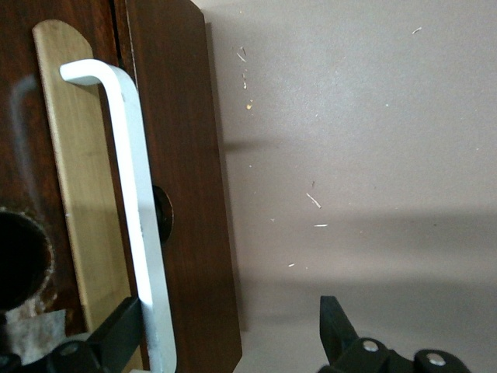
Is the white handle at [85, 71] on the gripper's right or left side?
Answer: Relative to my fingers, the white handle at [85, 71] is on my left.
